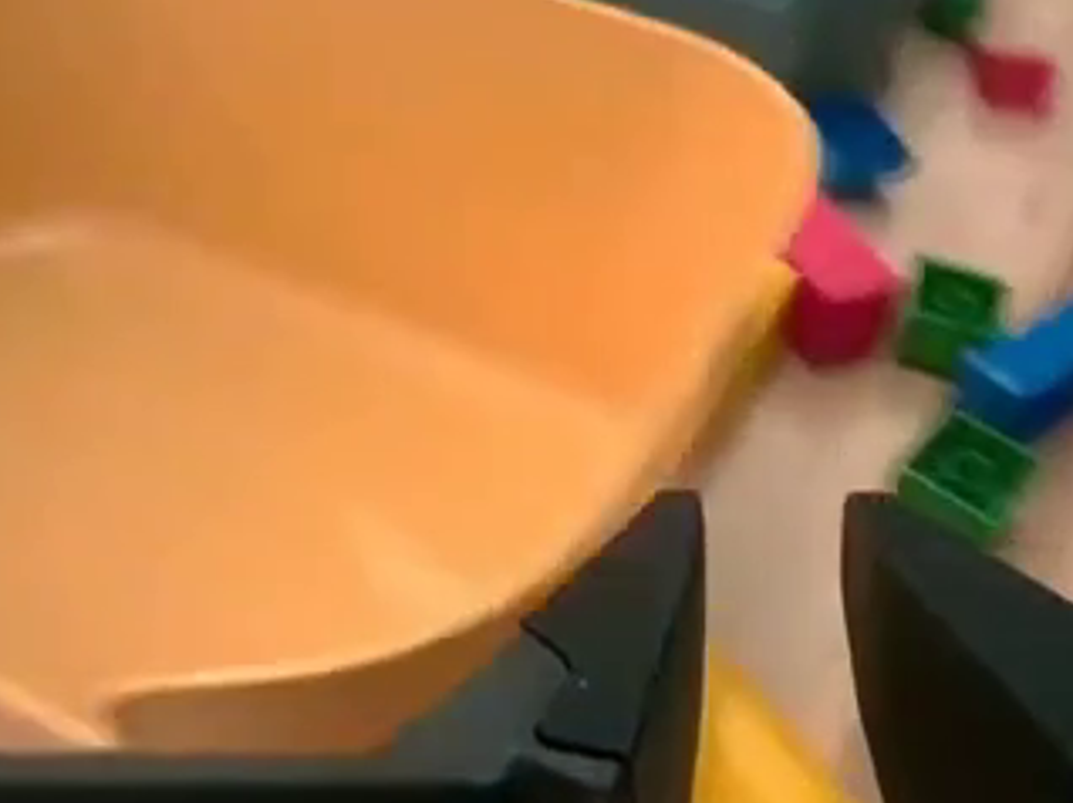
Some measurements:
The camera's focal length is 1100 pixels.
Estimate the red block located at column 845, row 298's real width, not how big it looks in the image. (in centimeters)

3.2 cm

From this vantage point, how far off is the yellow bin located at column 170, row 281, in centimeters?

34.9 cm

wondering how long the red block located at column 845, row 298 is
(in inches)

2.0 in

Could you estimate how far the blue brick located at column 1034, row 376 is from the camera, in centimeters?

32.1 cm

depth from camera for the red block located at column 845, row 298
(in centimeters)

34.5 cm

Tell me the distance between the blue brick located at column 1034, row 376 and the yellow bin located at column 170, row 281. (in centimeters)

27.0 cm

